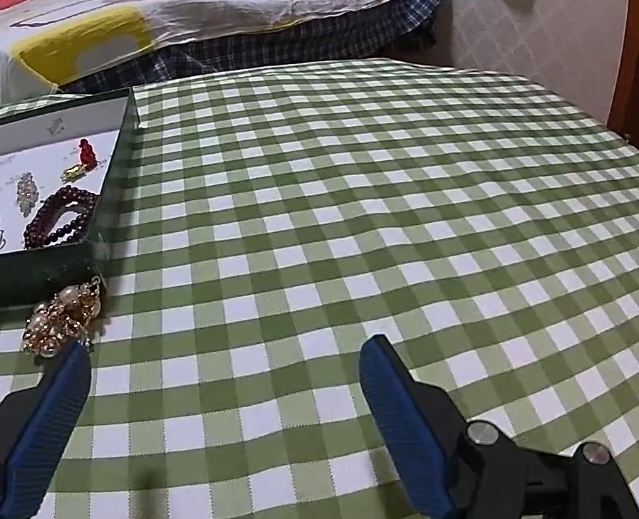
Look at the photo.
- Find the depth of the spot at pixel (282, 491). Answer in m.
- 0.131 m
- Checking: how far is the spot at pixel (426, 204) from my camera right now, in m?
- 0.255 m
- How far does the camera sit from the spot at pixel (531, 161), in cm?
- 30.2 cm
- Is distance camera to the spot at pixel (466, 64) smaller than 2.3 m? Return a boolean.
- true
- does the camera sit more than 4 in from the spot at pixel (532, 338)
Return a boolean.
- true
